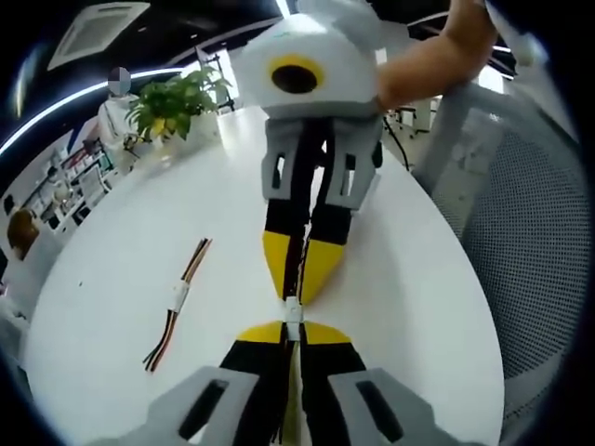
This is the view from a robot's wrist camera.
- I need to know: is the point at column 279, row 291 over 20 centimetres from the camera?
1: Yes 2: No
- 2
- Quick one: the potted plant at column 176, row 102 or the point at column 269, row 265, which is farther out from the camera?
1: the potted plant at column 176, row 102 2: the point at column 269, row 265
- 1
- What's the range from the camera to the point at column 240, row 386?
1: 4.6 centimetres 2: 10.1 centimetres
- 1
